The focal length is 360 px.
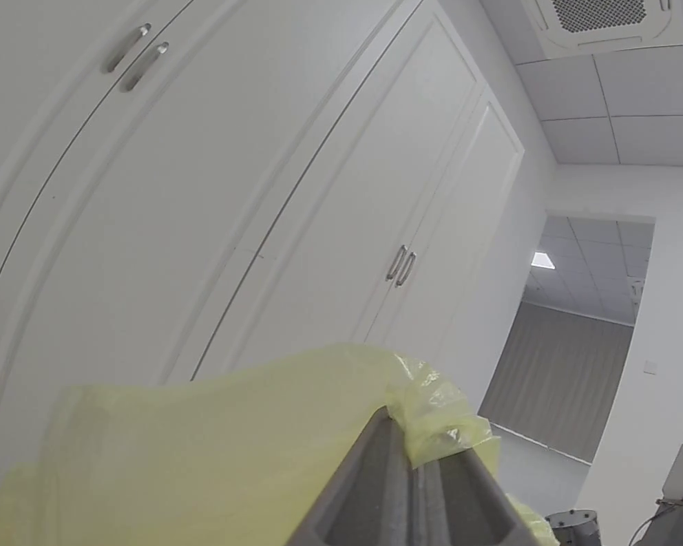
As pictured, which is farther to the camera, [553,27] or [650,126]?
[650,126]

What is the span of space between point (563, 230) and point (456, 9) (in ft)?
10.241

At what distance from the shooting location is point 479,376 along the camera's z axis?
8.344ft

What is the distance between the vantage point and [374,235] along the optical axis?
0.921 m

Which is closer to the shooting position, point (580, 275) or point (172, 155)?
point (172, 155)

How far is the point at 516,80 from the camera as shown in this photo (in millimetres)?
2158

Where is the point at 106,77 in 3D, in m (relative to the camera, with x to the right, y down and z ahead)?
(-0.408, -0.306, 0.500)

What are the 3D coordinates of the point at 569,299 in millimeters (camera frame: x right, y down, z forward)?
(4173, 601, 5788)

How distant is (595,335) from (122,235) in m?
7.481

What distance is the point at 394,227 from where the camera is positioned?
3.138 feet

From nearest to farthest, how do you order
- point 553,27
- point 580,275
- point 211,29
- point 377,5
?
point 211,29
point 377,5
point 553,27
point 580,275

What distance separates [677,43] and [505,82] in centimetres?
117.0

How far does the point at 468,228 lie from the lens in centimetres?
116.2

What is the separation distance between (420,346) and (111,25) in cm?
111.9

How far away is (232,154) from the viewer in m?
0.666

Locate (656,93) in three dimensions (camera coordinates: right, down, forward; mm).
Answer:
(2000, -1124, 1539)

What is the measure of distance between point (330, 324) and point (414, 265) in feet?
1.033

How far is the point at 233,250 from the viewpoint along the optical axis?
2.339 feet

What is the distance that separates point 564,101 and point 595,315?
209.73 inches

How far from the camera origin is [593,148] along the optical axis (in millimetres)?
2357

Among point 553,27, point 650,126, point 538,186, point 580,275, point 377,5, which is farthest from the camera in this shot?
point 580,275

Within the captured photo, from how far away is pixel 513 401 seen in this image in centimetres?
657.9
